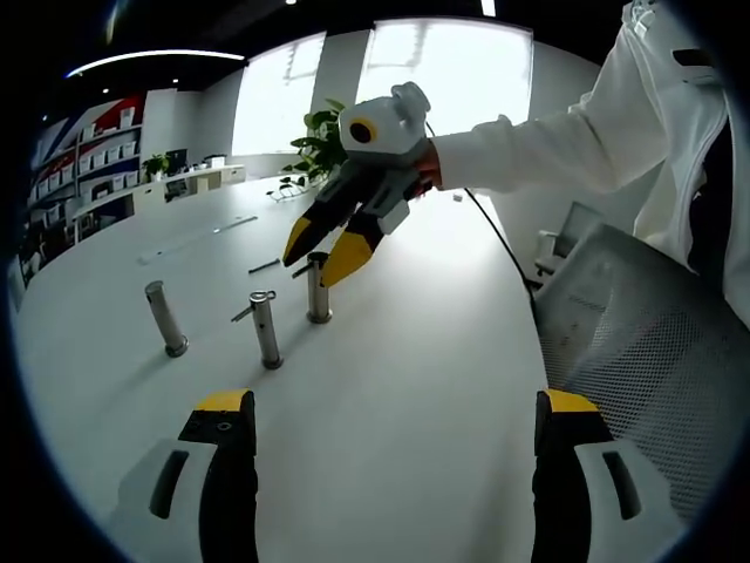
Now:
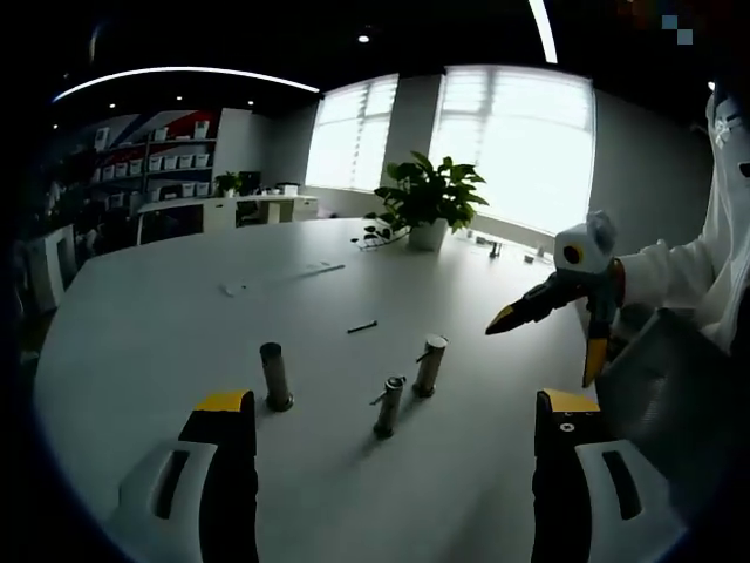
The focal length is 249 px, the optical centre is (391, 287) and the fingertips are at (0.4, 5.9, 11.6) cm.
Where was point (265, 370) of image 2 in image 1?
[153, 312]
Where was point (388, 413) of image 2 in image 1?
[263, 335]
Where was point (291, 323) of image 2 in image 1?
[198, 274]
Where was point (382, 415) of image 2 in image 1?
[261, 340]
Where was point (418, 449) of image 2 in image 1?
[309, 378]
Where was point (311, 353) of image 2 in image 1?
[211, 298]
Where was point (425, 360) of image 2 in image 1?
[309, 277]
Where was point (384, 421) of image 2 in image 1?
[265, 347]
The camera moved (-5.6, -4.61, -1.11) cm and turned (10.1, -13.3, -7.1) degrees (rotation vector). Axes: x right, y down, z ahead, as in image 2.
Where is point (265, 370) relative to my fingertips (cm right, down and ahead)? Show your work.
In image 1: (153, 312)
Lens distortion: too large to triangulate
Depth: about 17.8 cm
Right of the camera: about -10.4 cm
Down from the camera: about 6.9 cm
From the fingertips = (right, down, depth) - fingertips = (-10.4, 6.9, 17.8) - (0.4, 5.9, 11.6) = (-10.8, 1.0, 6.2) cm
Between the fingers? no
